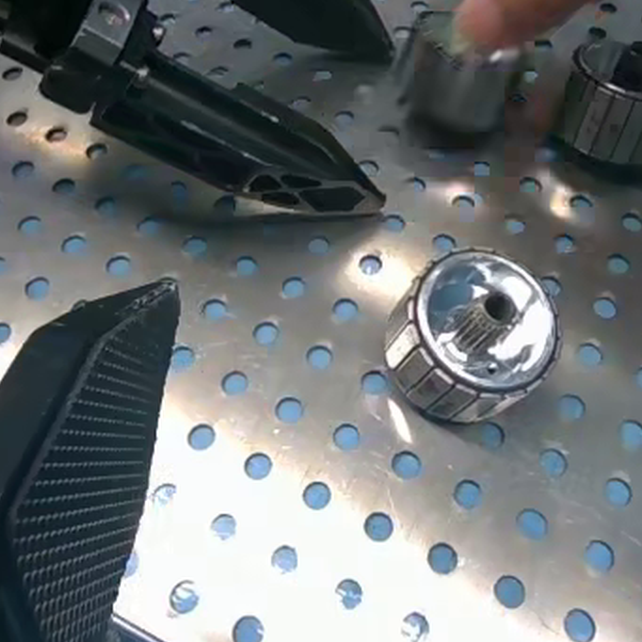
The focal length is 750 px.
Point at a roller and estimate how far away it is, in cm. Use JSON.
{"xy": [471, 336], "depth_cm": 16.1}
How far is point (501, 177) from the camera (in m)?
0.23
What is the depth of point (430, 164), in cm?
22.7
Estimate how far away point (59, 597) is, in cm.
6.6
